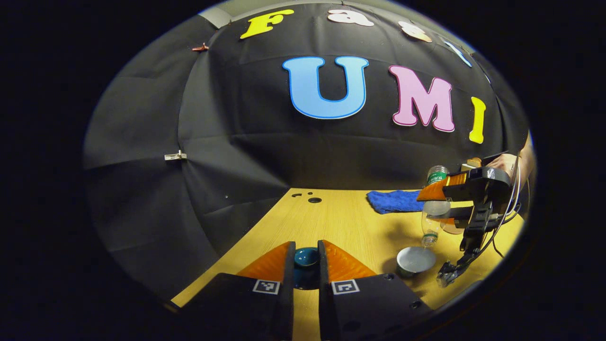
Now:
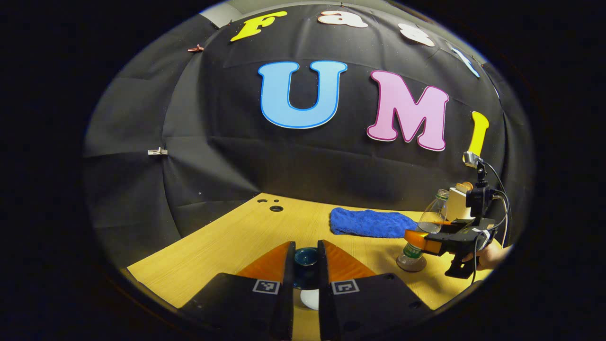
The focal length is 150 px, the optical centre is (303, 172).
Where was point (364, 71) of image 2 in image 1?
[383, 66]
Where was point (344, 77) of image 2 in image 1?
[367, 72]
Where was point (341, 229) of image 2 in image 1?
[386, 208]
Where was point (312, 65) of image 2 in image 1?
[337, 60]
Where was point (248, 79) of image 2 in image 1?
[272, 74]
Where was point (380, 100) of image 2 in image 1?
[400, 90]
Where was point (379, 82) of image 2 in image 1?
[396, 75]
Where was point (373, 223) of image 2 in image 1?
[409, 200]
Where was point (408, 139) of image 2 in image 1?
[425, 123]
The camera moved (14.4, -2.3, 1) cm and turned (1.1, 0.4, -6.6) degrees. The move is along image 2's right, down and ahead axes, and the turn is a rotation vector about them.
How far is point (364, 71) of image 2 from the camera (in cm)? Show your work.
In image 1: (383, 66)
Lens distortion: too large to triangulate
Depth ~ 38.1 cm
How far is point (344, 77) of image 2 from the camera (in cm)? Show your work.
In image 1: (367, 72)
Lens distortion: too large to triangulate
Depth ~ 41.0 cm
